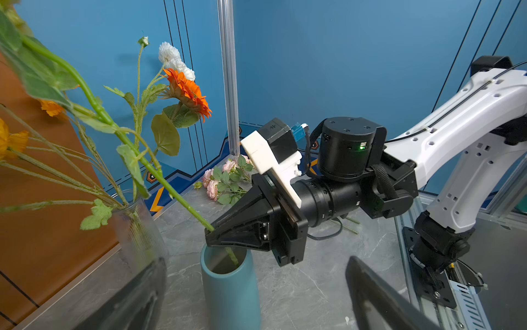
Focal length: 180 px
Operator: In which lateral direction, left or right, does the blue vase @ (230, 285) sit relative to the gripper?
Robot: left
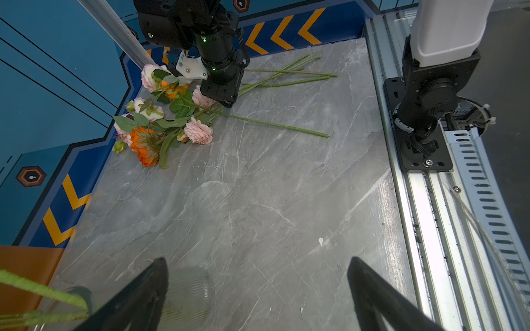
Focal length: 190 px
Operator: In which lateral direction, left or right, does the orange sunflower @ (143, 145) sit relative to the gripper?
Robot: left
